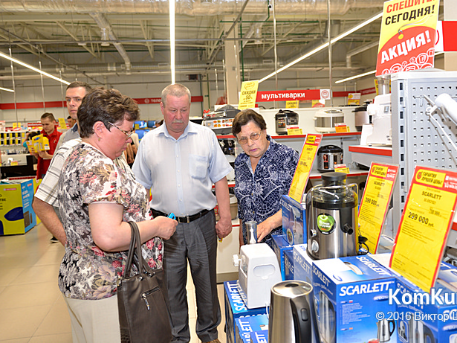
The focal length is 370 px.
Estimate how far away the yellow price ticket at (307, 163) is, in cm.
190.2
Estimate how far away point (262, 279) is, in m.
1.55
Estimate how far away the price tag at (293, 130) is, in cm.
473.0
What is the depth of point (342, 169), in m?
4.45
